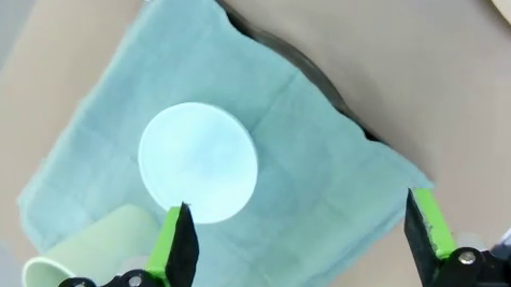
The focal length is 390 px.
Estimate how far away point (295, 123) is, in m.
0.372
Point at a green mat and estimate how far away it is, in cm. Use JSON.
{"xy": [282, 131], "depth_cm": 37.5}
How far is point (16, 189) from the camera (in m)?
0.434
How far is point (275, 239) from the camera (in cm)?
39.3
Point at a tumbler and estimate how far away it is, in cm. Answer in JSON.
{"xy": [89, 260], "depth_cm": 28.4}
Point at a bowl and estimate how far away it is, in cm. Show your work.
Location: (196, 162)
Endpoints: (141, 135), (254, 186)
Size in the image = √((254 − 141)² + (186 − 135)²) = 124 px
Actual size ≈ 11.5 cm
Depth = focal length × actual size / size in the image = 390 × 11.5 / 124 = 36.2 cm
